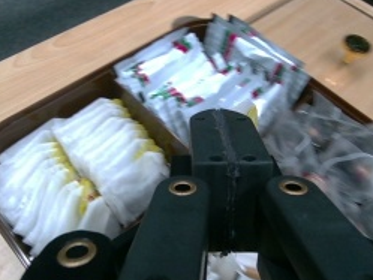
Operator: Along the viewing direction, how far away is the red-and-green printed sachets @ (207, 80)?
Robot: around 27.3 centimetres
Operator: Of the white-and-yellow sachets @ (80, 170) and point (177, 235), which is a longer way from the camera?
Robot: the white-and-yellow sachets @ (80, 170)
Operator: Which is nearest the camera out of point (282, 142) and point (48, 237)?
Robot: point (48, 237)
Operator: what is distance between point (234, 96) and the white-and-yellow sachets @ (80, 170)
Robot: around 13.2 centimetres
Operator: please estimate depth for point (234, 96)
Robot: around 26.2 centimetres
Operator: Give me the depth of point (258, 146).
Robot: around 9.7 centimetres
